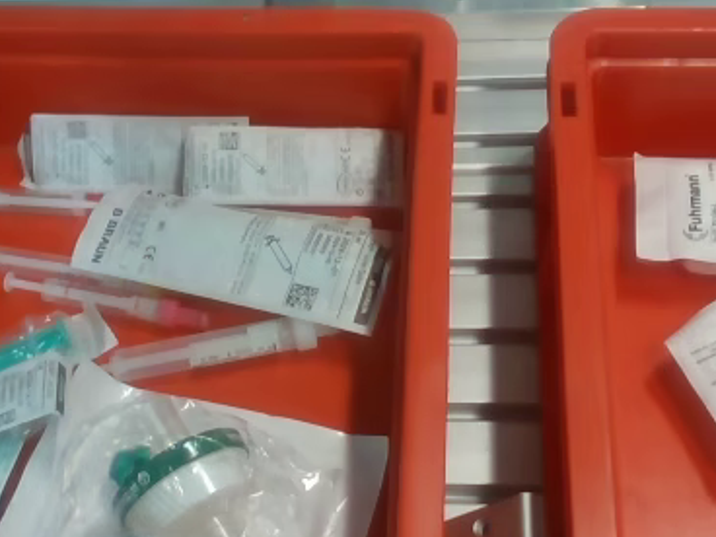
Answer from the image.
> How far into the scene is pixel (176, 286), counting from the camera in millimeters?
536
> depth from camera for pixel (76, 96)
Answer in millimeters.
590
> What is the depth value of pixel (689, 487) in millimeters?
490
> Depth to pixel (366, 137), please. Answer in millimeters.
588
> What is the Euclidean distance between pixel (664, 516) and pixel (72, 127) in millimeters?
335
